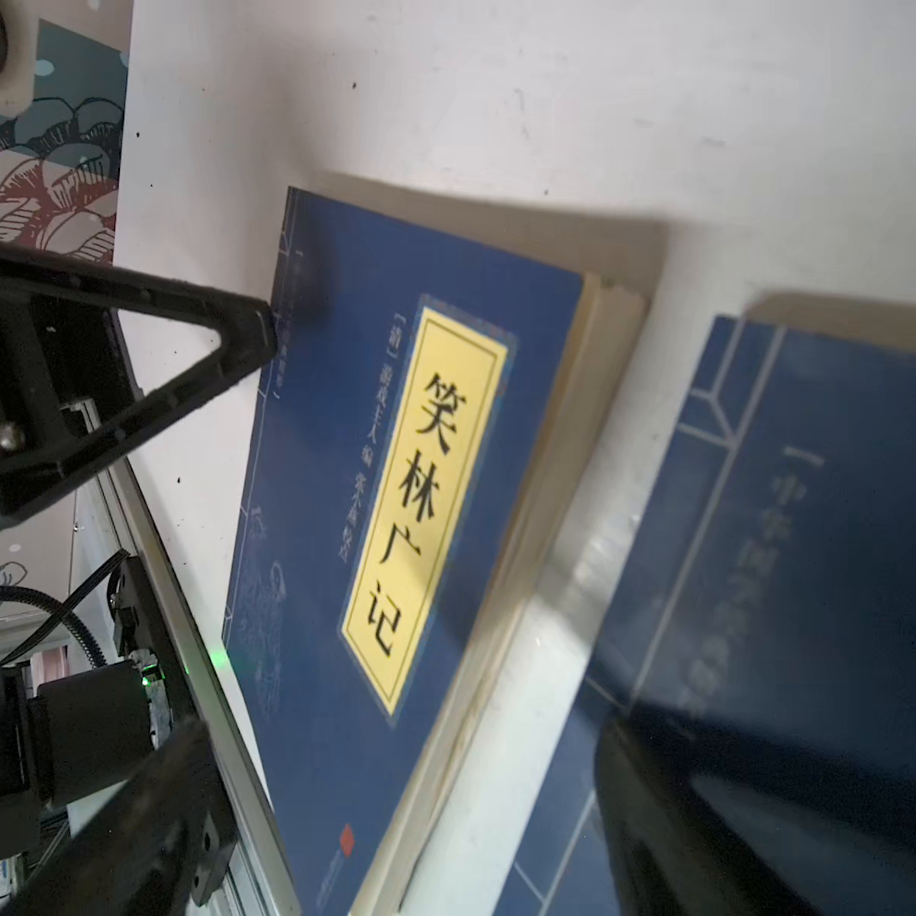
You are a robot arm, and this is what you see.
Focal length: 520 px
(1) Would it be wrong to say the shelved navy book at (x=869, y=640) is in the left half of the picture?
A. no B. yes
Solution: B
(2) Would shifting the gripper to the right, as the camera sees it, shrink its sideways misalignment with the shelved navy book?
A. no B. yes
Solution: B
